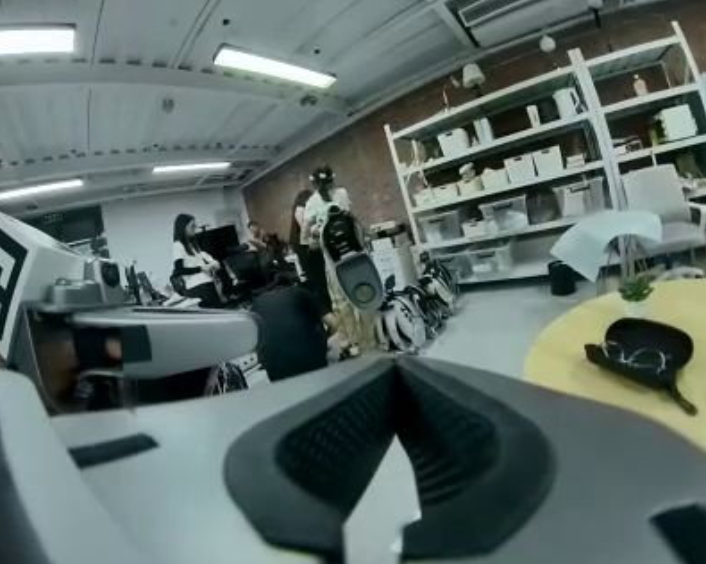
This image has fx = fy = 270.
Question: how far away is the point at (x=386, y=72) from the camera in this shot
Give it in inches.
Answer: 106.3 in.

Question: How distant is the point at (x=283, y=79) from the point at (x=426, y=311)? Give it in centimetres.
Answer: 285.4 cm.

